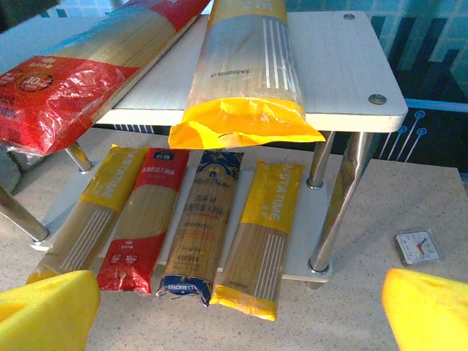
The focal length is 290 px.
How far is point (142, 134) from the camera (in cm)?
74.8
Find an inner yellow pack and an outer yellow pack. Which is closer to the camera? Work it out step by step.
Inner yellow pack: pixel (259, 242), depth ≈ 42.6 cm
Outer yellow pack: pixel (95, 212), depth ≈ 47.5 cm
Comparison: 42.6 < 47.5
Closer: inner yellow pack
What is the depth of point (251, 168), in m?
0.559
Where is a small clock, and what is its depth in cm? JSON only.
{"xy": [419, 246], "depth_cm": 47.7}
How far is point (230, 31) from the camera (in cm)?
23.9
